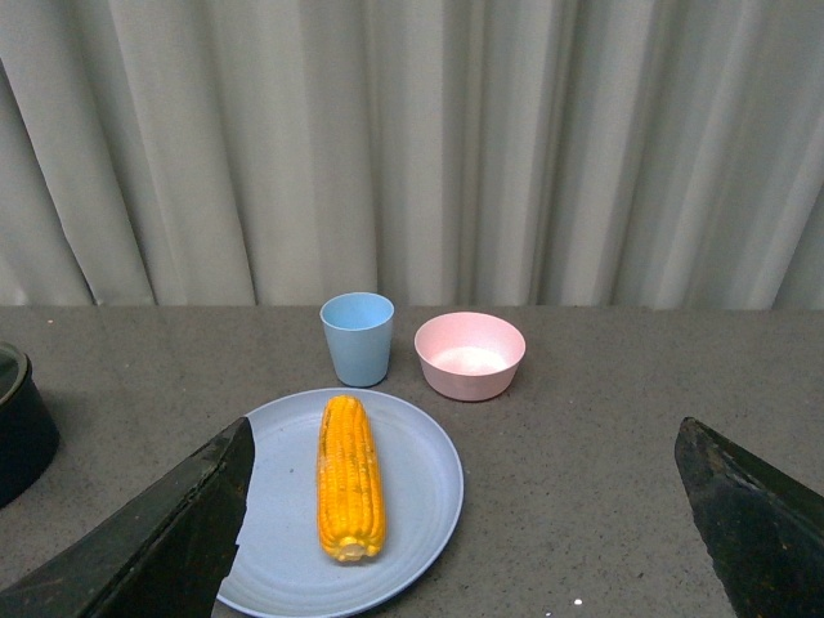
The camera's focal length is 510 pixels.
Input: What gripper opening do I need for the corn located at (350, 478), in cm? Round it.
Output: 5 centimeters
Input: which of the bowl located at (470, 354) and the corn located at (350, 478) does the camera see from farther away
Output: the bowl
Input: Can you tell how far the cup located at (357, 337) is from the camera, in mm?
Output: 518 millimeters
